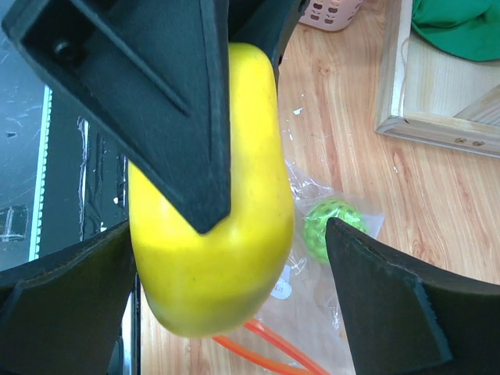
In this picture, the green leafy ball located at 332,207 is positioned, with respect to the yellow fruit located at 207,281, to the right.
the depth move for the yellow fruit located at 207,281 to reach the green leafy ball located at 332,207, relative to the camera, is farther
